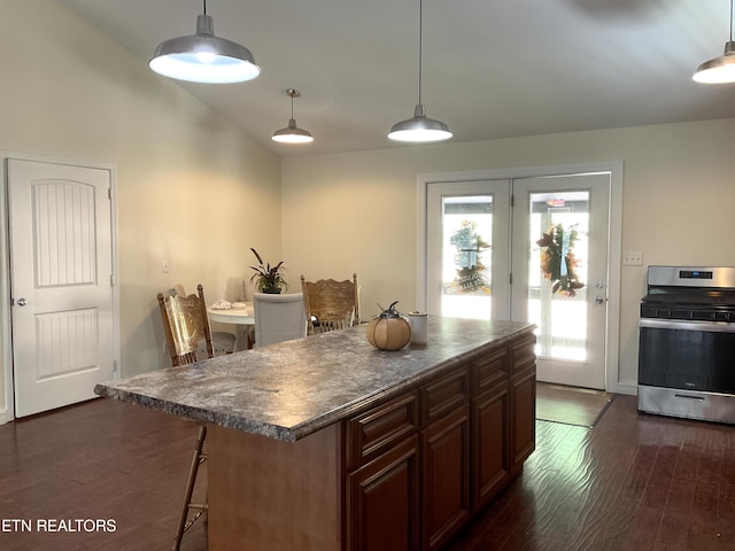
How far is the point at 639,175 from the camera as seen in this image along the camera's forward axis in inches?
187

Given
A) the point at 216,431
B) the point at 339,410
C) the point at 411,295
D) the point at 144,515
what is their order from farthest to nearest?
1. the point at 411,295
2. the point at 144,515
3. the point at 216,431
4. the point at 339,410

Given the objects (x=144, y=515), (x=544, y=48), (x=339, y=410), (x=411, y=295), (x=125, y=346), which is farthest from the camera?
(x=411, y=295)

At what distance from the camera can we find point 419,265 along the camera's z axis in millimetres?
5785

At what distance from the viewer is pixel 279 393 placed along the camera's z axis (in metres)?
1.85

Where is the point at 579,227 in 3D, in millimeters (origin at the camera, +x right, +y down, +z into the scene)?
(1884, -424, 5008)

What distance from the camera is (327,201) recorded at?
20.7ft

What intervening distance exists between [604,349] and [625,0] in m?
2.95

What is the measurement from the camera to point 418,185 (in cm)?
575

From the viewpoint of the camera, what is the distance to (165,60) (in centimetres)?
215

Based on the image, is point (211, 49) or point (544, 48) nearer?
point (211, 49)

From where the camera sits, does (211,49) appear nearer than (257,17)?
Yes

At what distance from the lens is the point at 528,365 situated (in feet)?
10.4

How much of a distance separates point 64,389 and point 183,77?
3224 mm

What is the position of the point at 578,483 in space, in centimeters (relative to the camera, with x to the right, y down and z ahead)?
(115, 114, 308)

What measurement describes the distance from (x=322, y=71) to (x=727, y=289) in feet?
11.9

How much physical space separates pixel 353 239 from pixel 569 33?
3.23 m

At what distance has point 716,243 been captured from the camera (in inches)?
176

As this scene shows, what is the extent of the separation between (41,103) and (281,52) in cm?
182

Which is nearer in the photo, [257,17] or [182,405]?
[182,405]

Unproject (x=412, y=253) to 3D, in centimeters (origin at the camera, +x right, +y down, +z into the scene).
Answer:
(47, -23, 584)

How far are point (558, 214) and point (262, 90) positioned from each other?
286cm

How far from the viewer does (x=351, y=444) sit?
1.72m
